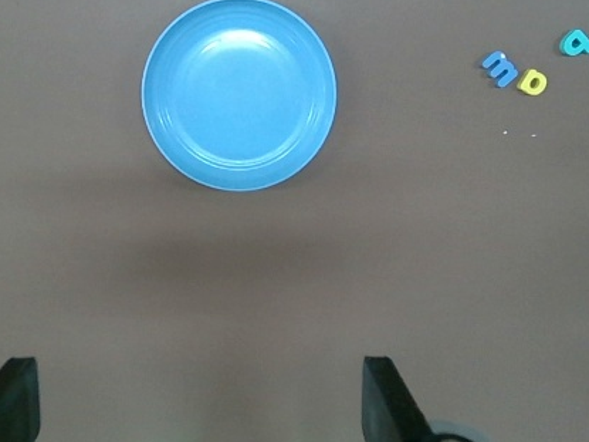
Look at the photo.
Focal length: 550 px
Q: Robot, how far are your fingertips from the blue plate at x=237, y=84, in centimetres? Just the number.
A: 43.6
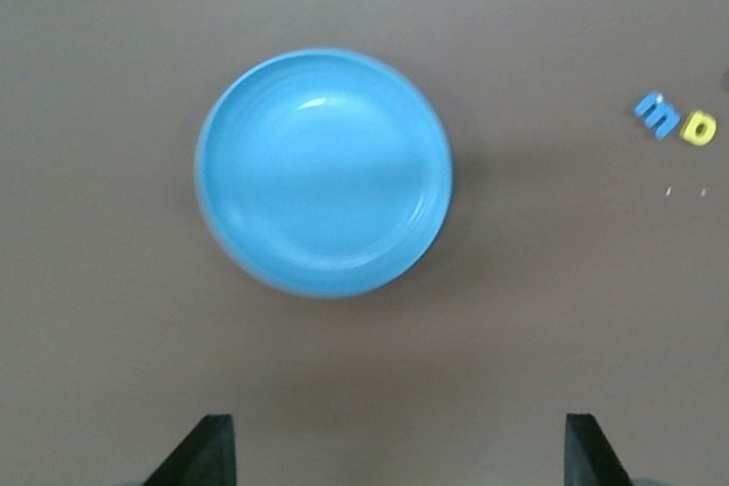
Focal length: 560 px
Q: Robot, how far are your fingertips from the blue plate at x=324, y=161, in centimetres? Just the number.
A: 32.2
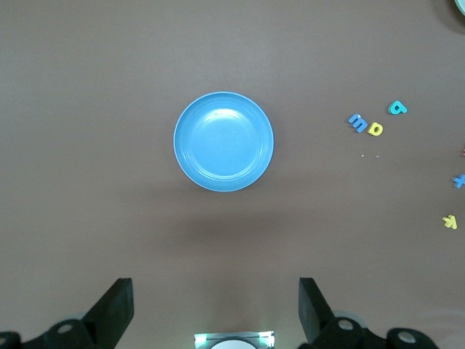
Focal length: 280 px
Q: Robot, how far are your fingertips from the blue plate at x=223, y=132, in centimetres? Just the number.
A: 43.6
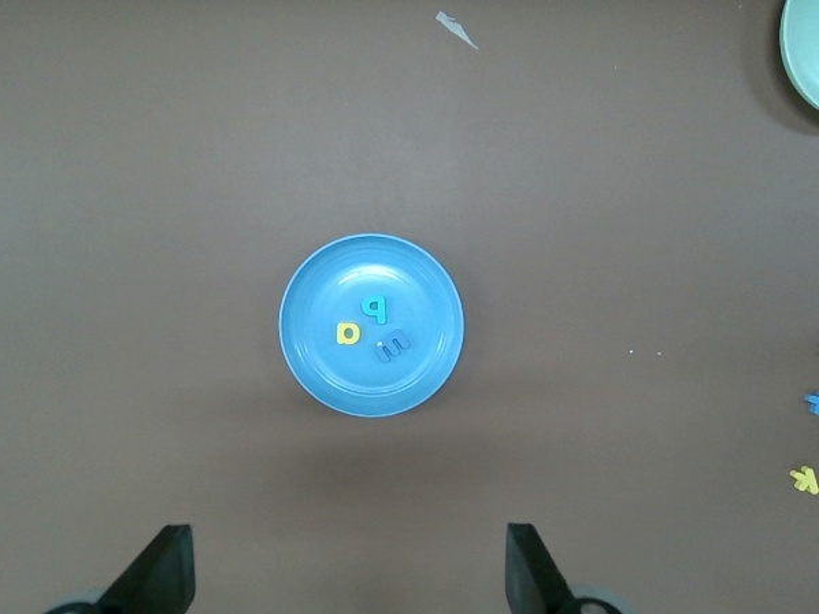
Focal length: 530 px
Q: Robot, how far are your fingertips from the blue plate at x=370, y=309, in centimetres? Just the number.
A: 43.1
